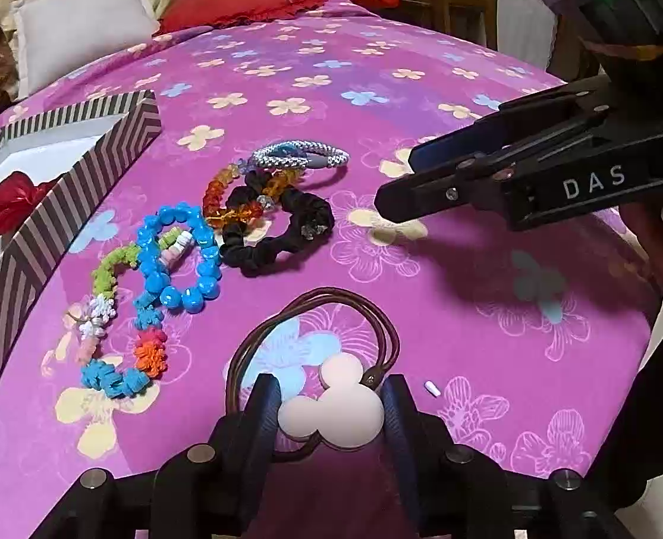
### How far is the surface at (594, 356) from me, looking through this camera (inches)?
5.4

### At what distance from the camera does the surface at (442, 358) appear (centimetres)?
13.8

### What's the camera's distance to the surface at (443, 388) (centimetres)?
12.9

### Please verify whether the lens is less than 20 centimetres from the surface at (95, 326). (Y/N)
Y

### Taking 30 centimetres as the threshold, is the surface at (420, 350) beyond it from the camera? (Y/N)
N

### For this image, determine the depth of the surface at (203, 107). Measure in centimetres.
30.8

